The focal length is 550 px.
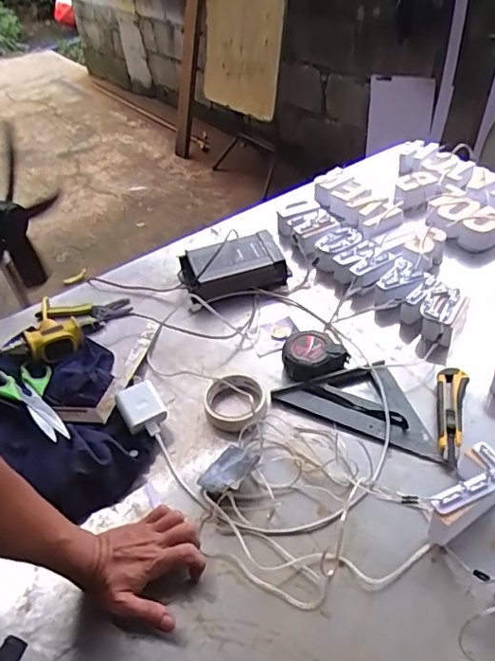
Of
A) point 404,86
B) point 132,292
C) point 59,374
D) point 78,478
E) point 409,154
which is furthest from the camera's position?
point 404,86

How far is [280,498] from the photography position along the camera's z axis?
2.246 feet

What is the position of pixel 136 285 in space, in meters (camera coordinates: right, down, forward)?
(-0.211, -0.086, 1.040)

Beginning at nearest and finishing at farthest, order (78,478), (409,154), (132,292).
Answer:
(78,478), (132,292), (409,154)

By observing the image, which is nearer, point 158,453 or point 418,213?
point 158,453

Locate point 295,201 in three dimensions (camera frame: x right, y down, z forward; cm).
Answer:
(10.5, -28.2, 119.1)

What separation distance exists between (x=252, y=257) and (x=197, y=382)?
292 millimetres

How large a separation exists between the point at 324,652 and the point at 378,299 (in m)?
0.54

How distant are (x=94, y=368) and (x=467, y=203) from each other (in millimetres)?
774

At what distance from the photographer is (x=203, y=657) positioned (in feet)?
1.85

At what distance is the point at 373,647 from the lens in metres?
0.55

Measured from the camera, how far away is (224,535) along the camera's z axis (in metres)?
0.66

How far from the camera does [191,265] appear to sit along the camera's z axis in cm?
101.6

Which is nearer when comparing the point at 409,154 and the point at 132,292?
the point at 132,292

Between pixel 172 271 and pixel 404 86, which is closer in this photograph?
pixel 172 271

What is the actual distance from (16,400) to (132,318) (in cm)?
25.4

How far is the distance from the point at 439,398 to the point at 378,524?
0.21 meters

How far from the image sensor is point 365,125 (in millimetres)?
2655

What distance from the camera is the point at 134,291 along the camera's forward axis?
3.395 feet

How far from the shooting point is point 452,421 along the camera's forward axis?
725 millimetres

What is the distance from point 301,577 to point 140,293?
604 millimetres

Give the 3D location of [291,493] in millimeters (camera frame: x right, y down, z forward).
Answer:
(56, 205, 687)

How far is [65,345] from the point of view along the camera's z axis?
34.13 inches
